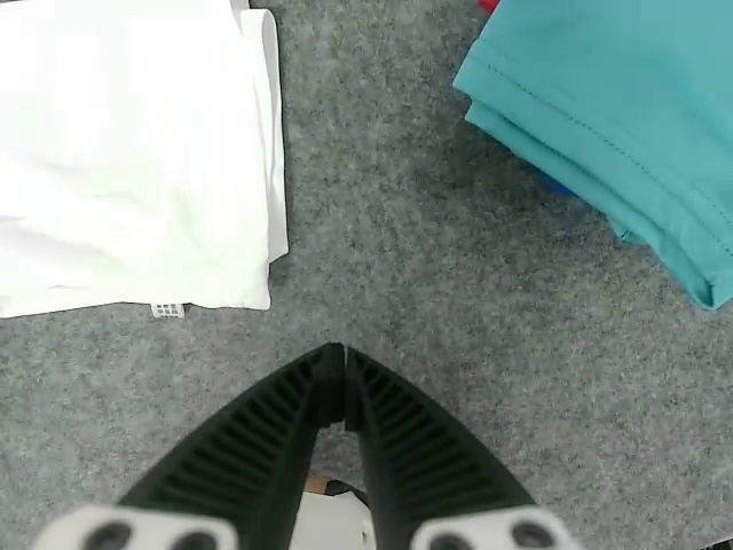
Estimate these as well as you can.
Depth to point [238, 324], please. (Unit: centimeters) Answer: 24.8 centimeters
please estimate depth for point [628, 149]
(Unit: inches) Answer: 7.3 inches
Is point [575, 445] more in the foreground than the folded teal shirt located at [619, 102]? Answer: no
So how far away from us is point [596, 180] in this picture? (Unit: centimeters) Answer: 18.8 centimeters
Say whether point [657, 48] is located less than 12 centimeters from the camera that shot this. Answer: no
